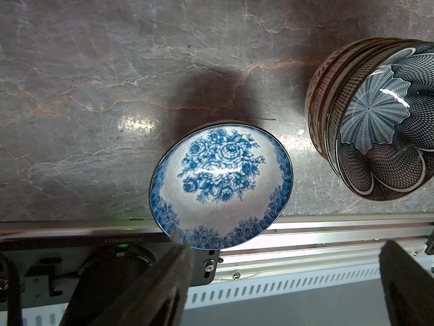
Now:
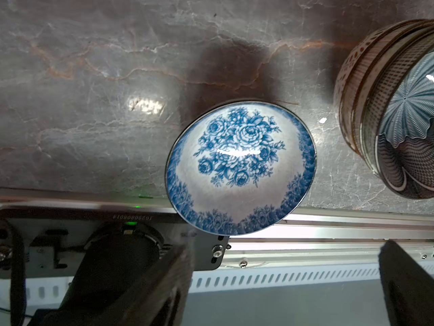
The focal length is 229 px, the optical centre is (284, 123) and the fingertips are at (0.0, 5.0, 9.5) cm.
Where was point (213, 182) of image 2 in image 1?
[199, 199]
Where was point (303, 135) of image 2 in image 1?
[278, 149]
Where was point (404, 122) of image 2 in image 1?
[370, 130]
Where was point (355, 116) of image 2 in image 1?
[321, 130]
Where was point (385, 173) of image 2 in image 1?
[351, 180]
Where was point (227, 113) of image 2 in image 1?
[207, 134]
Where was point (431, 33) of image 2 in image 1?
[378, 52]
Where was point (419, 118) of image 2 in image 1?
[384, 125]
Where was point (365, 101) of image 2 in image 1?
[326, 117]
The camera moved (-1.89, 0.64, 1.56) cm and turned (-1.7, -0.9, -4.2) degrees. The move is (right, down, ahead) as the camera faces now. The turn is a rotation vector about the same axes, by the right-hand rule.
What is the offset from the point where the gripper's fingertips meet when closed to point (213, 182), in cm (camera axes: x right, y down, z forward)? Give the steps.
Same point in image 1: (199, 199)
Lens distortion: small
Corrected for the turn = (199, 199) rotated by (1.7, 0.9, 4.2) degrees = (199, 185)
Shift in x = 199 - 213 = -14 px
Pixels from centre = 199 - 284 = -85 px
Depth = (focal length * move right - pixels from centre * move ahead) / shift = (229 * (-1.89) - (-85) * 1.56) / (-14) = (-432.81 - (-132.6)) / (-14) = -300.21 / (-14) = 21.4 cm
Right of the camera ≈ -6.6 cm
Down from the camera ≈ 5.1 cm
From the fingertips = (right, down, depth) - fingertips = (-6.6, 5.1, 21.4) - (0.0, 5.0, 9.5) = (-6.6, 0.1, 11.9) cm
Between the fingers? no
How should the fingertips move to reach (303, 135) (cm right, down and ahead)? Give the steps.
Same point in image 1: (278, 149)
Lens distortion: small
Corrected for the turn = (278, 149) rotated by (1.7, 0.9, 4.2) degrees = (280, 142)
Shift in x = 280 - 303 = -23 px
Pixels from centre = 280 - 284 = -4 px
Depth = (focal length * move right - pixels from centre * move ahead) / shift = (229 * (-1.89) - (-4) * 1.56) / (-23) = (-432.81 - (-6.24)) / (-23) = -426.57 / (-23) = 18.5 cm
Right of the camera = (x - centre x) * depth / focal length = (303 - 284) * 18.5 / 229 = 1.5 cm
Down from the camera = (y - centre y) * depth / focal length = (135 - 123) * 18.5 / 229 = 1.0 cm
From the fingertips = (right, down, depth) - fingertips = (1.5, 1.0, 18.5) - (0.0, 5.0, 9.5) = (1.5, -4.0, 9.0) cm
Between the fingers? no
